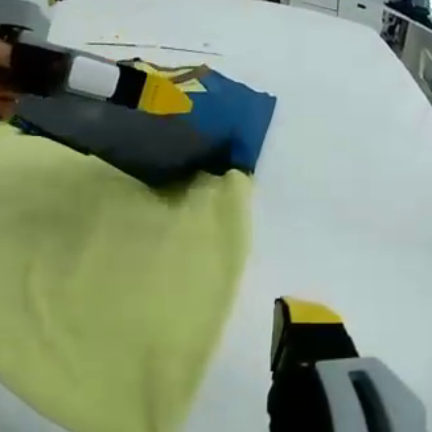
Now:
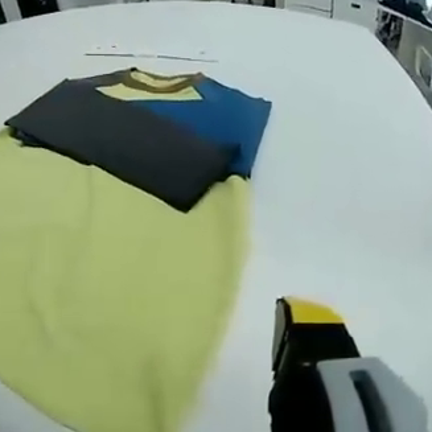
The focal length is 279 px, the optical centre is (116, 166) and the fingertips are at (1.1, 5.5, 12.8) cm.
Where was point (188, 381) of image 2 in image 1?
[185, 381]
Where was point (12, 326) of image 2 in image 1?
[8, 323]
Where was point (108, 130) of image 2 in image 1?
[109, 119]
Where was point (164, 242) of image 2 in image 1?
[164, 238]
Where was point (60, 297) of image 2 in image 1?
[58, 295]
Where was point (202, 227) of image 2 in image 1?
[202, 223]
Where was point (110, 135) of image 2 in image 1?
[111, 125]
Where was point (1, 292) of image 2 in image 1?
[0, 287]
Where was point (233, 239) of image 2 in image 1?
[233, 236]
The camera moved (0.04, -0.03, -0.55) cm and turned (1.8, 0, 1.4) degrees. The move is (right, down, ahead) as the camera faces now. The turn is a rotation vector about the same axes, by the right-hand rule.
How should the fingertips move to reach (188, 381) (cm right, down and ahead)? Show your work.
In image 1: (185, 381)
Lens distortion: too large to triangulate
Depth by eye ≈ 13.0 cm
Right of the camera ≈ 4.4 cm
Down from the camera ≈ 13.2 cm
Offset = (right, down, depth) - fingertips = (4.4, 13.2, 13.0) - (1.1, 5.5, 12.8) = (3.3, 7.7, 0.2) cm
Between the fingers? no
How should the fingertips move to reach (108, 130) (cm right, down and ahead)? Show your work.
In image 1: (109, 119)
Lens distortion: small
Corrected for the turn = (109, 119) rotated by (-1.8, 0, -1.4) degrees = (108, 128)
Disparity in y = 128 - 130 = -2 px, too small to triangulate
Depth by eye ≈ 31.9 cm
Right of the camera = (x - centre x) * depth / focal length = (108 - 116) * 31.9 / 279 = -0.9 cm
Down from the camera = (y - centre y) * depth / focal length = (130 - 166) * 31.9 / 279 = -4.1 cm
Offset = (right, down, depth) - fingertips = (-0.9, -4.1, 31.9) - (1.1, 5.5, 12.8) = (-2.0, -9.6, 19.1) cm
Between the fingers? no
